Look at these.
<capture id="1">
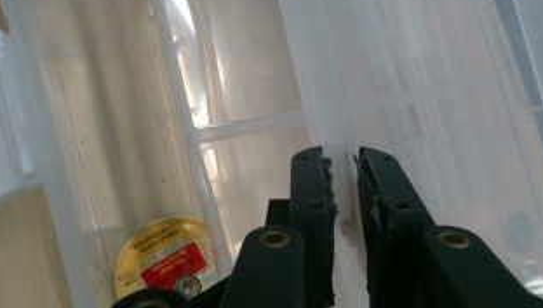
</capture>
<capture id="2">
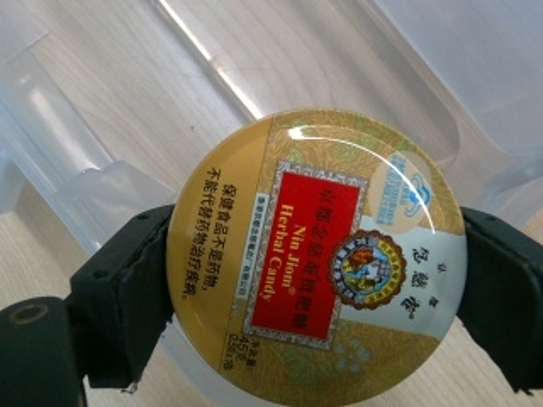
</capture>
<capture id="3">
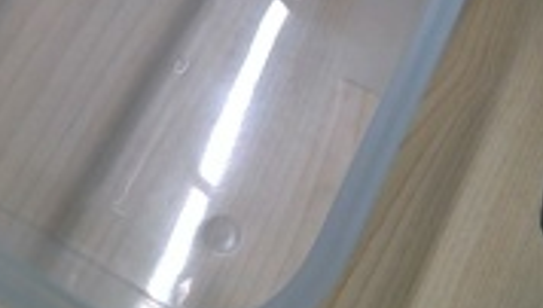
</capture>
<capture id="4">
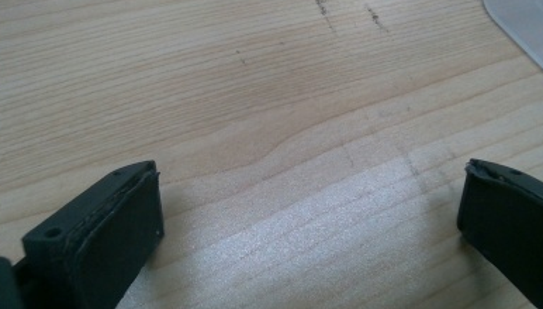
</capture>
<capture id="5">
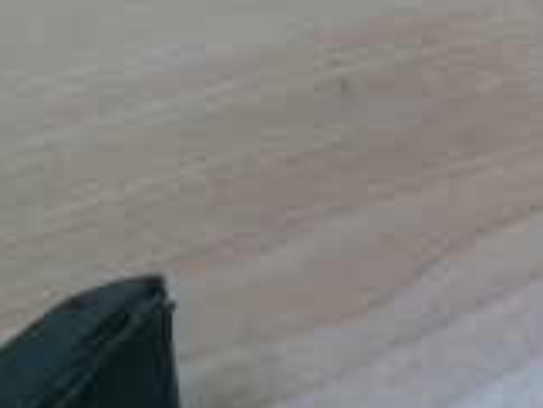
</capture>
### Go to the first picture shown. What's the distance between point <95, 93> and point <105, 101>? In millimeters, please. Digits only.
9

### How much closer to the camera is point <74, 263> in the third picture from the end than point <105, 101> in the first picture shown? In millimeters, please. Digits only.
52

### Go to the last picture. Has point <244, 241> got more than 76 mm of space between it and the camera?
Yes

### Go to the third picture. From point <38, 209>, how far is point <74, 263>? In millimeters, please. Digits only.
23

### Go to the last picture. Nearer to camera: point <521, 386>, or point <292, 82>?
point <521, 386>

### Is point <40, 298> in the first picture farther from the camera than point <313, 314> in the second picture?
Yes

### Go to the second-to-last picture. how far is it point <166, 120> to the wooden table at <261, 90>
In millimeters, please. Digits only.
37

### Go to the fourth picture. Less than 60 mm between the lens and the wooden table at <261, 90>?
No

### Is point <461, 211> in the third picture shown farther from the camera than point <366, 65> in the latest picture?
Yes

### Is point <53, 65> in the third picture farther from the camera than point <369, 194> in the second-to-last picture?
Yes

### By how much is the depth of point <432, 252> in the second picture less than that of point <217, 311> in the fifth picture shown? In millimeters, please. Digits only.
39

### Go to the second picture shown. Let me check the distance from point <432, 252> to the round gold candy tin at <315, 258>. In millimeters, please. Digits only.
25

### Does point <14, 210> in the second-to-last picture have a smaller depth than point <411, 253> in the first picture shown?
No

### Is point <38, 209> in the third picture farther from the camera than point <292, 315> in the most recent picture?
Yes

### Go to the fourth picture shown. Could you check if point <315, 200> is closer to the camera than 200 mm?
Yes

